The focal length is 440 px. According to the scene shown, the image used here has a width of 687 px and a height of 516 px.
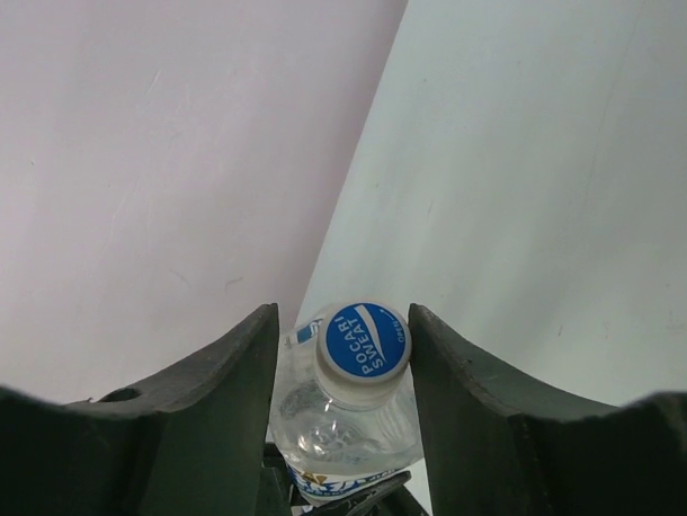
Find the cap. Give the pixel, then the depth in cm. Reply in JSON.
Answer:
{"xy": [364, 343], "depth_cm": 13.6}

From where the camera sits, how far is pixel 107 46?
628 millimetres

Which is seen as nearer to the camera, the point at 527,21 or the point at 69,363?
the point at 527,21

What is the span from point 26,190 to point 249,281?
0.37 metres

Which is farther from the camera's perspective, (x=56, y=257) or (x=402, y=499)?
(x=56, y=257)

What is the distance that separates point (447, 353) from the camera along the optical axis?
10.0 cm

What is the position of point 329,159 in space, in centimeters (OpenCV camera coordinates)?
(-2.6, -18.5, 83.3)

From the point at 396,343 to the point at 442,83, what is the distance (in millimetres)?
563

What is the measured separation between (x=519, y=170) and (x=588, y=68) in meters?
0.11

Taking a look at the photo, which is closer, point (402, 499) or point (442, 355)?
point (442, 355)

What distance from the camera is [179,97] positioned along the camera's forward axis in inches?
27.07

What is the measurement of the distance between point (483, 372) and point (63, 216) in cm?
72.5

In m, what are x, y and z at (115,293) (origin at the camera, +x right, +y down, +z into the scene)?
(-0.371, 0.058, 0.714)

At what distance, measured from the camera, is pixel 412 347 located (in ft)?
0.45

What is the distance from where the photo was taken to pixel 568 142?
423mm

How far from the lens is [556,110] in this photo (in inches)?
17.40

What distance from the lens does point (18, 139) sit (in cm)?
60.6

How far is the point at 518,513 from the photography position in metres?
0.06
